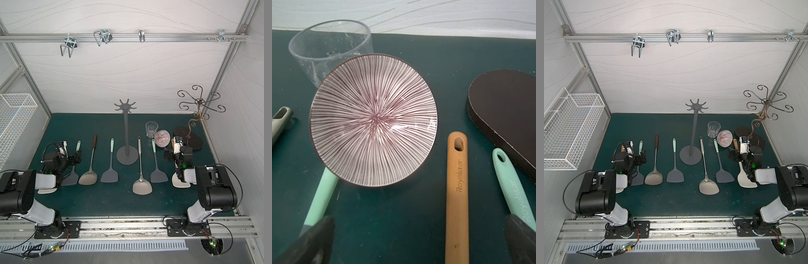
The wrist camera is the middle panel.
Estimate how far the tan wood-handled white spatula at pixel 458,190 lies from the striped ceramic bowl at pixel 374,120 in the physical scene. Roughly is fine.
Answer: approx 103 millimetres
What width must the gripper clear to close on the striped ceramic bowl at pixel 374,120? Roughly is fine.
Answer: About 116 millimetres across.
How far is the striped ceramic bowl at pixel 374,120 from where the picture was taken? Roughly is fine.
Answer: Estimated at 177 millimetres.
